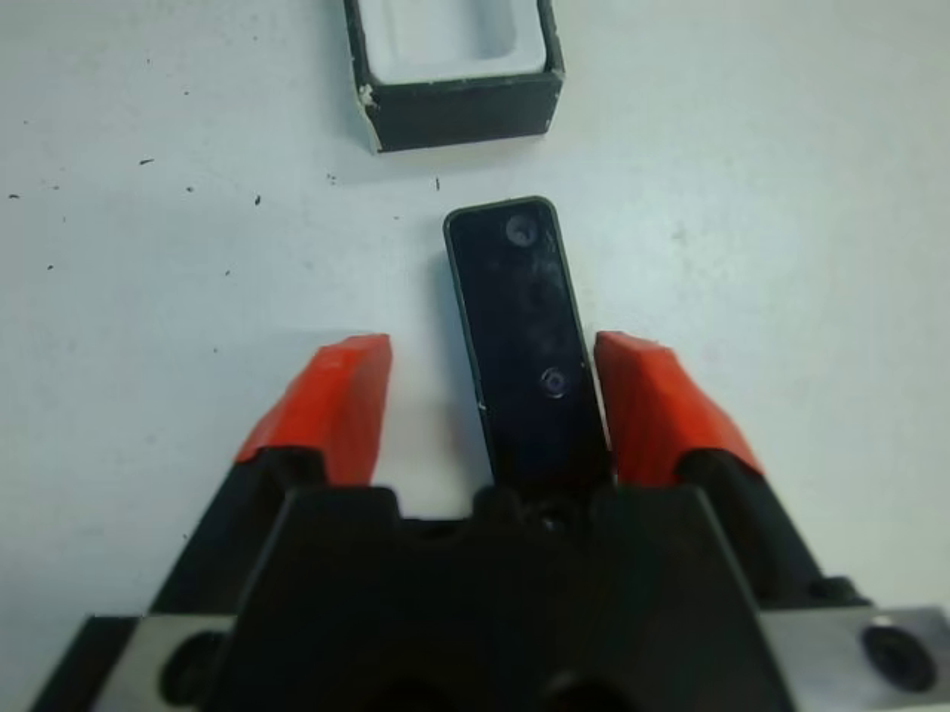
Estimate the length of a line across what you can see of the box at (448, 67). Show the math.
Physical size ≈ 4.7 cm
Opposite edges: (354, 78), (561, 55)
Size in pixels = √((561 - 354)² + (78 - 55)²) = 208 px
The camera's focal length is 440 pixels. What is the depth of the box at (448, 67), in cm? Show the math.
Distance = focal length × physical size / size in pixels = 440 × 4.7 / 208 = 9.9 cm
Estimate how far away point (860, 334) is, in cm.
12.6
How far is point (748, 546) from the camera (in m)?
0.060
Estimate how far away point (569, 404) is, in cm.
10.5
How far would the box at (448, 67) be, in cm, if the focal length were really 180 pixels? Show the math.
Distance = focal length × physical size / size in pixels = 180 × 4.7 / 208 = 4.1 cm
